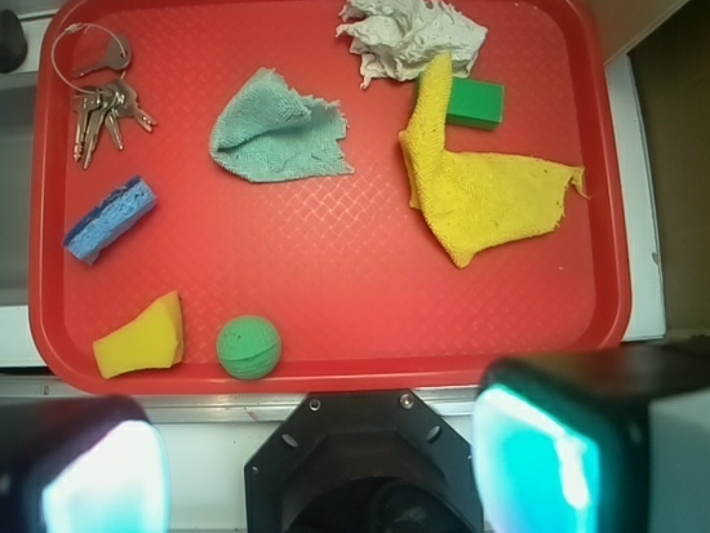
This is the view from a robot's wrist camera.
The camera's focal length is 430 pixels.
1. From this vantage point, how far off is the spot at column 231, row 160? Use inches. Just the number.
11.3
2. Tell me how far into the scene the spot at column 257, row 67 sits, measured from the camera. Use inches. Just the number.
11.9
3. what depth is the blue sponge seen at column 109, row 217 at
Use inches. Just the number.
10.4
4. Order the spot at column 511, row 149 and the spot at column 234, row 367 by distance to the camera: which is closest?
spot at column 234, row 367
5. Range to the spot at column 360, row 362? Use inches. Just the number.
11.2
